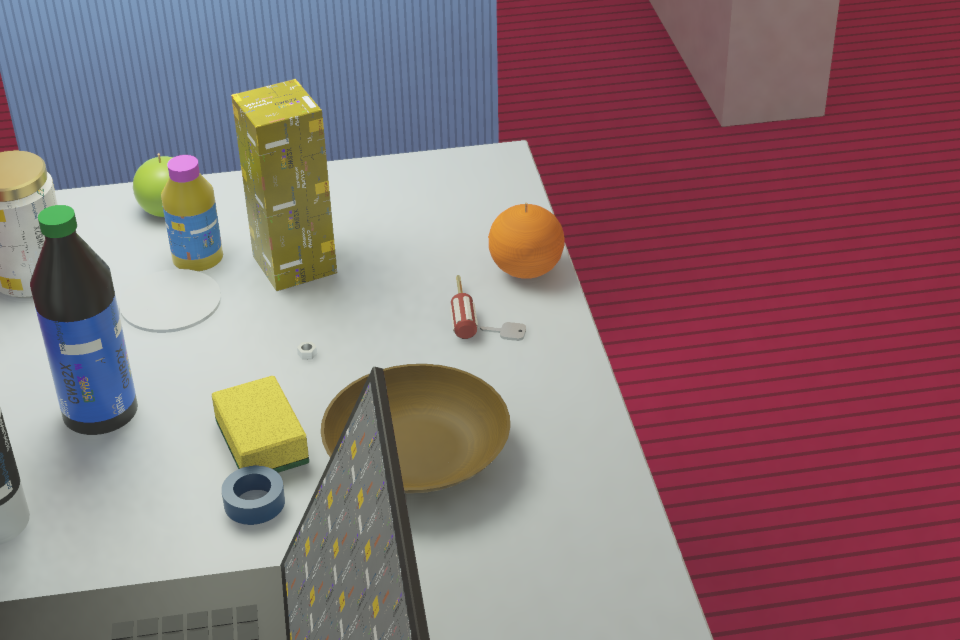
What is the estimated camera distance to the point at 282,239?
1.519m

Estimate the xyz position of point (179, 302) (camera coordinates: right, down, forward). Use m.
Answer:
(-0.297, -0.017, 1.534)

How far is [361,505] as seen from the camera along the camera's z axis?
3.562 feet

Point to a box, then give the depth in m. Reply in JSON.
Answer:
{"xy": [285, 183], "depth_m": 1.484}

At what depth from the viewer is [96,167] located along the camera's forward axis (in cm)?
198.2

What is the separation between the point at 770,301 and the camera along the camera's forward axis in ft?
8.343

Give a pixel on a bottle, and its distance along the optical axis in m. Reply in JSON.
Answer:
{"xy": [81, 328], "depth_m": 1.316}

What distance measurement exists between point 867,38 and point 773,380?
45.70 inches

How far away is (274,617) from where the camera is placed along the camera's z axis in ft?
3.932

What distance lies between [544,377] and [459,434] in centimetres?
11.3

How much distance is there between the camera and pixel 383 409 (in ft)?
3.599

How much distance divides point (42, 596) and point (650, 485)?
19.89 inches

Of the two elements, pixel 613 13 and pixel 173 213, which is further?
pixel 613 13

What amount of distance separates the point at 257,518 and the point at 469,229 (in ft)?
1.516

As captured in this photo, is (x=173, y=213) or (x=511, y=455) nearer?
(x=511, y=455)

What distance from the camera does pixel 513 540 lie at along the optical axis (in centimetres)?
127.5

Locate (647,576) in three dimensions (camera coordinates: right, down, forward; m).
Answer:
(0.134, 0.205, 1.240)

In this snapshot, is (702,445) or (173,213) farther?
(702,445)

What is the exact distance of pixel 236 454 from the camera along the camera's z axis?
1.334m
